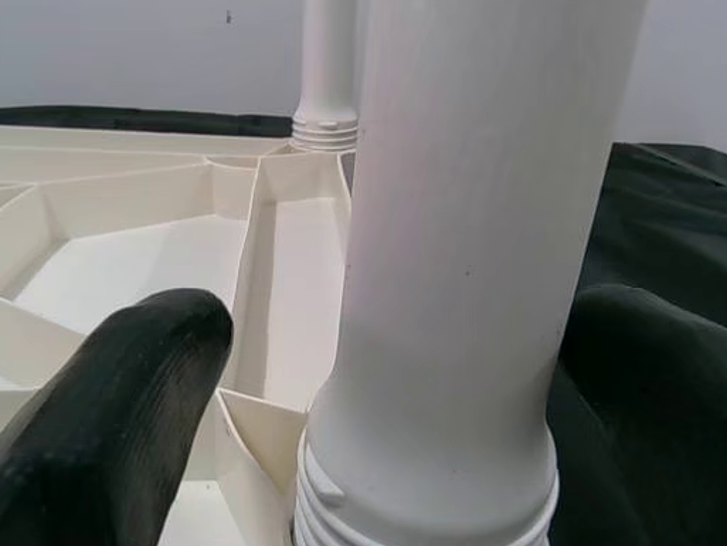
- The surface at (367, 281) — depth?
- 7.4 centimeters
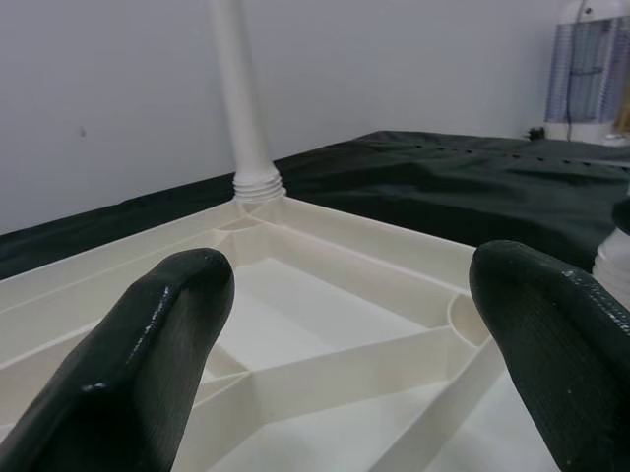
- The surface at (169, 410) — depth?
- 6.7 centimeters
